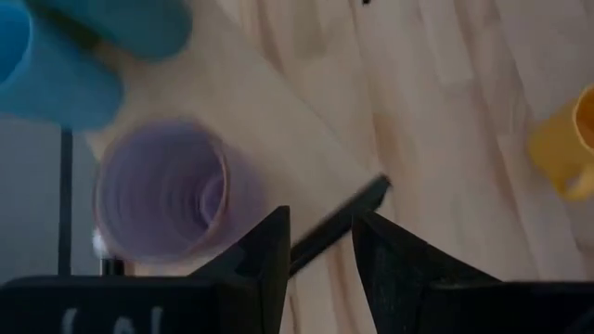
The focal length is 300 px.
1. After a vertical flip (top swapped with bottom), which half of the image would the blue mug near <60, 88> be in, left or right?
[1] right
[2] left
2
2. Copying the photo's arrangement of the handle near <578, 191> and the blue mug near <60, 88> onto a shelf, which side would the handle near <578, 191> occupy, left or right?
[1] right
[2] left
1
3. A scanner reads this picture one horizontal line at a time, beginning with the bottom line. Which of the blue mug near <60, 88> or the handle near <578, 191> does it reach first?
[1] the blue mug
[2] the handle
2
